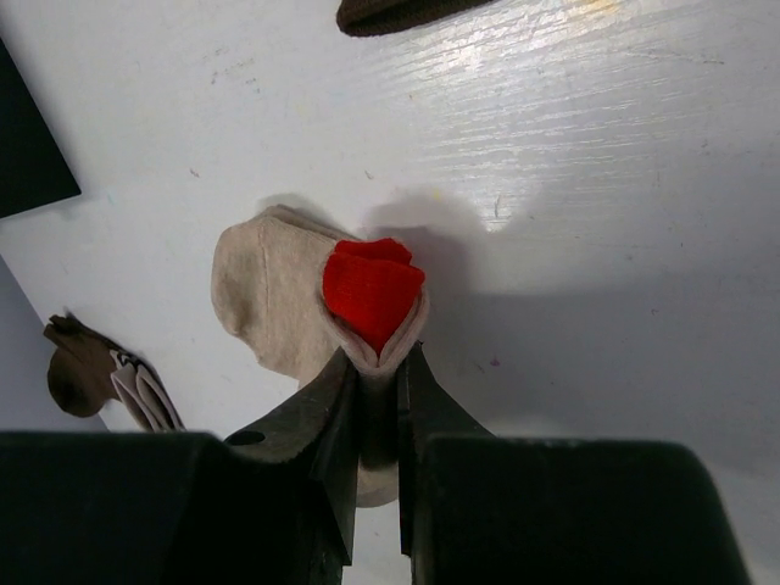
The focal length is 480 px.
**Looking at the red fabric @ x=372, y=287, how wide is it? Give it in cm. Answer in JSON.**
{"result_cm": 2.5}

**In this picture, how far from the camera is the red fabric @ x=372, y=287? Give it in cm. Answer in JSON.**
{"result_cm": 12.3}

